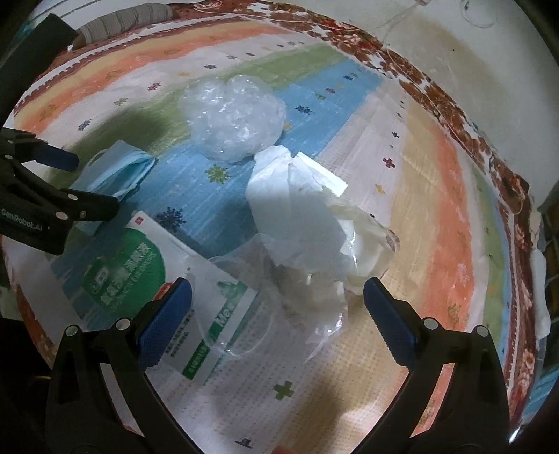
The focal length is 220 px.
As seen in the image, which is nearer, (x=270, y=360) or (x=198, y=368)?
(x=198, y=368)

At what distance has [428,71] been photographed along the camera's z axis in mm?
583

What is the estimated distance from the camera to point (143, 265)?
11.0cm

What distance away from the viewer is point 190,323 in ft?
0.338

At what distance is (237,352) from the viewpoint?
124 millimetres

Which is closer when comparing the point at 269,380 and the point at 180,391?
the point at 180,391

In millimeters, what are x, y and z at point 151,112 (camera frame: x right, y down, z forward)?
(-151, -129, 201)

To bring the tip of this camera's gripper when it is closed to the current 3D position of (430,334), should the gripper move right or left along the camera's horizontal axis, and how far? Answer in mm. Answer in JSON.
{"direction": "right", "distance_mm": 55}

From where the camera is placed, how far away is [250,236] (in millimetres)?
169

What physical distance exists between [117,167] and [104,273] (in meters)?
0.097

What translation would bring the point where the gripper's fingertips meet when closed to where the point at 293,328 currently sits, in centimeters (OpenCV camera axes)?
(1.1, 4.3, 1.5)

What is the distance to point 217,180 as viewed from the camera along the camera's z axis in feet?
0.604

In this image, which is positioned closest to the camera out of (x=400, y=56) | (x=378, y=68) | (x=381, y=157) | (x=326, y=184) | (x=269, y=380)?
(x=269, y=380)

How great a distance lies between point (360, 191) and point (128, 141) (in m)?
0.260

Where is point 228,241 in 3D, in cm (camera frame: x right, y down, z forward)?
(-3.8, 1.6, 16.2)

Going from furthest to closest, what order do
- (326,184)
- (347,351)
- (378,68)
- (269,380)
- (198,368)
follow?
(378,68)
(326,184)
(347,351)
(269,380)
(198,368)

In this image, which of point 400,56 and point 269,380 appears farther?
point 400,56

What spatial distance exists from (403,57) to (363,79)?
0.507 meters

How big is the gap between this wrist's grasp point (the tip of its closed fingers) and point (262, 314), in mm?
35

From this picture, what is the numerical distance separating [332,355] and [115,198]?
0.201 meters

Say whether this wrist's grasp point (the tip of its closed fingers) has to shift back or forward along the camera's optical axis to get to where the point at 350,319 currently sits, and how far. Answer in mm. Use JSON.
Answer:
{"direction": "forward", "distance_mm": 30}

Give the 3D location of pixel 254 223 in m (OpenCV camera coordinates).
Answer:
(-0.019, 0.002, 0.176)

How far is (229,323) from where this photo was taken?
11.1cm

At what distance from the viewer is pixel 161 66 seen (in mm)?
259

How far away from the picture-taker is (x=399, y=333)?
0.217 feet

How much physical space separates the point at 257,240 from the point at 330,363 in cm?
11.6

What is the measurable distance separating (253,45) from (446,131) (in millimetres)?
650
